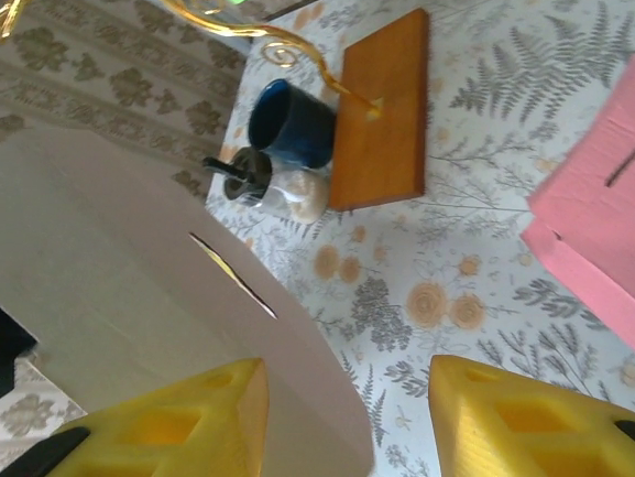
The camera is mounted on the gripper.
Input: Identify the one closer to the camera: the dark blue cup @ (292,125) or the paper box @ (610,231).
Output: The paper box.
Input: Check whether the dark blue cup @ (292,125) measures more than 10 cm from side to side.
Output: Nope.
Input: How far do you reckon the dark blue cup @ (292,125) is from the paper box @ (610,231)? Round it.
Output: About 32 cm.
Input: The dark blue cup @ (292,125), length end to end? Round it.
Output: About 11 cm.
